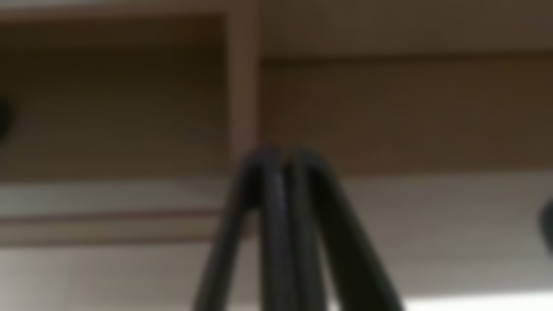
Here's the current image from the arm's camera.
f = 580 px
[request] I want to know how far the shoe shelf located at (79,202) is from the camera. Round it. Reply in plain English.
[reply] Around 91cm.
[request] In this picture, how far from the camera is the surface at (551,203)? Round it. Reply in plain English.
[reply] About 102cm from the camera.
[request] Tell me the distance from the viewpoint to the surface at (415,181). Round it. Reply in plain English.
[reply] Maybe 108cm.
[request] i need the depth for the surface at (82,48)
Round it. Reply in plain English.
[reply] About 123cm.
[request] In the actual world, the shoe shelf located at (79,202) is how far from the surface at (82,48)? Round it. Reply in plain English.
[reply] ~45cm
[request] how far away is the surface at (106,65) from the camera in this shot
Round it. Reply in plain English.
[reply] 119cm, roughly.
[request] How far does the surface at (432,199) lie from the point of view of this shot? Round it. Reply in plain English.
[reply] It's about 104cm away.
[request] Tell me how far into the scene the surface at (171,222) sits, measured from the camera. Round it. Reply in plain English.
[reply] 92cm.
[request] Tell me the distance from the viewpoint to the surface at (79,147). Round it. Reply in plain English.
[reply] The depth is 101cm.
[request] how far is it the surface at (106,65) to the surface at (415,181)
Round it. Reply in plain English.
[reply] 66cm
